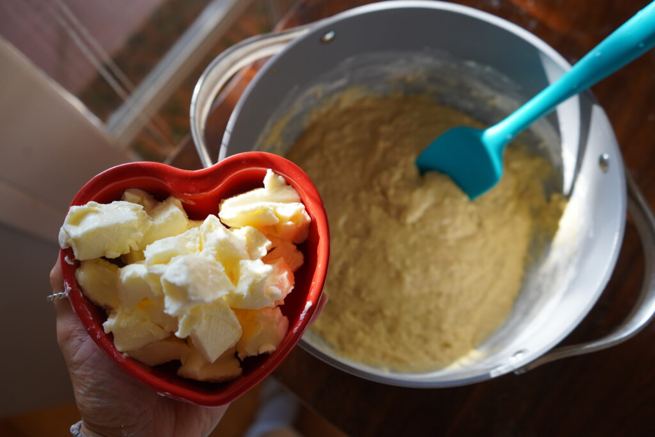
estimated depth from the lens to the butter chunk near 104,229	26cm
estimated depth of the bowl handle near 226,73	37cm
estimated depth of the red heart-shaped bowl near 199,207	31cm
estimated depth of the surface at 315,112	46cm
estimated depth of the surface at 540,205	47cm
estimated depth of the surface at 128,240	27cm
